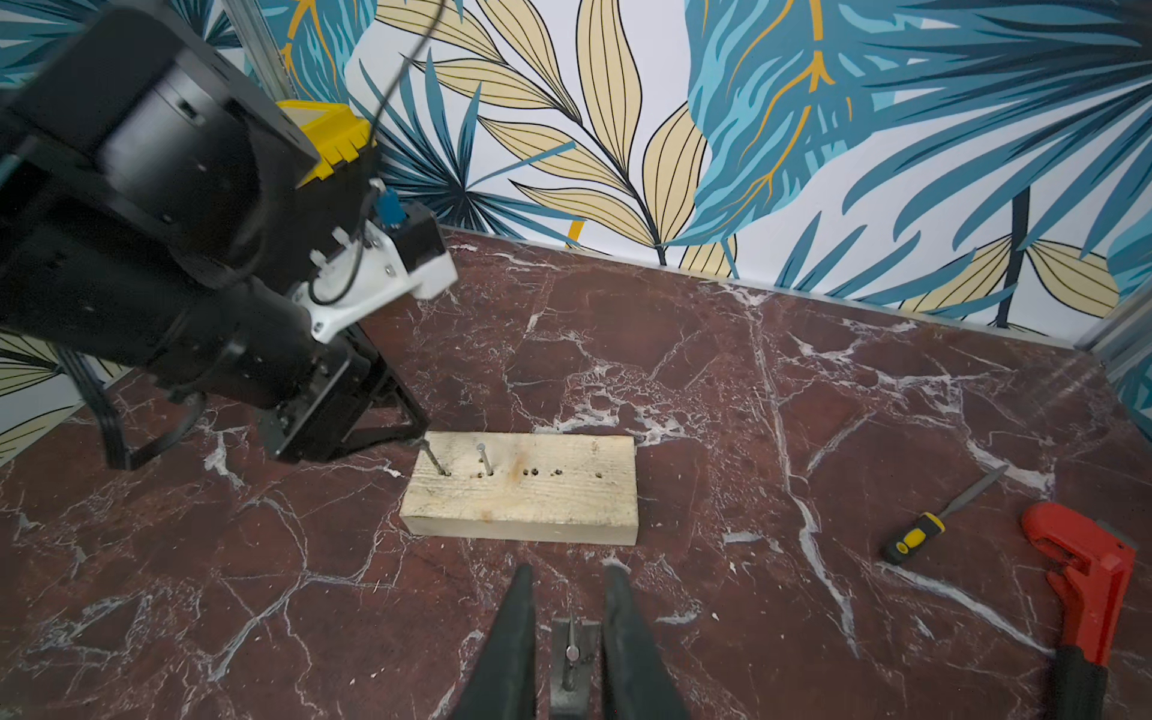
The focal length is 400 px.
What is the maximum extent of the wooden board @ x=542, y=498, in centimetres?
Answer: Physically, the wooden board @ x=542, y=498 is about 20.1 centimetres in length.
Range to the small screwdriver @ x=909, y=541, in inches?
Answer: From the lens, the small screwdriver @ x=909, y=541 is about 13.1 inches away.
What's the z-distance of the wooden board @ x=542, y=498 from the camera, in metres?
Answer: Looking through the camera, the wooden board @ x=542, y=498 is about 0.346 metres away.
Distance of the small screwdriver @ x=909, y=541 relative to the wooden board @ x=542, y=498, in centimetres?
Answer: The distance from the wooden board @ x=542, y=498 to the small screwdriver @ x=909, y=541 is 30.6 centimetres.
